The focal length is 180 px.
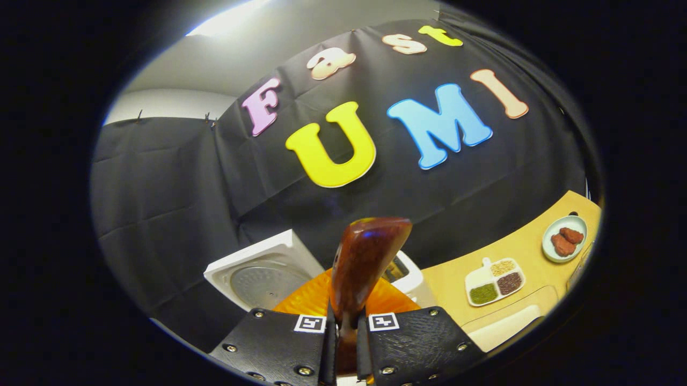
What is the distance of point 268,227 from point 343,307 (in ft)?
2.505

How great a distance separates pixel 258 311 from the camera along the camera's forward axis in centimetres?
6.1

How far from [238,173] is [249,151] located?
0.140m

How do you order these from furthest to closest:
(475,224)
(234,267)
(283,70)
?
(283,70) → (475,224) → (234,267)

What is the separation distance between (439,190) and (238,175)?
2.980 ft

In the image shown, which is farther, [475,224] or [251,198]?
[251,198]

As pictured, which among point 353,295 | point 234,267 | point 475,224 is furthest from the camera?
point 475,224

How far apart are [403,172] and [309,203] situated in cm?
37.3

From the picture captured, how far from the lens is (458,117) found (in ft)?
1.554

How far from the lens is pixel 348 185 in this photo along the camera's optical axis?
0.617 m

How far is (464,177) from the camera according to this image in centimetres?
50.1

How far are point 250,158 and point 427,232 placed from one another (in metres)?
0.848

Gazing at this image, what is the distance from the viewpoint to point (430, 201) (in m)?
0.550

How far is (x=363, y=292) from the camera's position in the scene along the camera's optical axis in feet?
0.228

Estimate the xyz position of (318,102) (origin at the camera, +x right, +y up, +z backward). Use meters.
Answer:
(-0.110, 0.436, -0.606)

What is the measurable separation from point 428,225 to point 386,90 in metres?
0.590

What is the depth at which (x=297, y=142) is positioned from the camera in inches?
24.99

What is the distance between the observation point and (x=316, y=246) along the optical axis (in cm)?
68.2

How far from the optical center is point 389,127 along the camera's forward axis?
21.85 inches

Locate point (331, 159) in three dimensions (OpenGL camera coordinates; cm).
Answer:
(-4.9, 15.3, -62.0)

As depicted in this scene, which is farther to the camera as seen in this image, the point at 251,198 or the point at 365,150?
the point at 251,198

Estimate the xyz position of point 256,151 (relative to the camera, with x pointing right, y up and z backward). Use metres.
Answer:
(-0.418, 0.238, -0.719)

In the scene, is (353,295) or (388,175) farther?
(388,175)
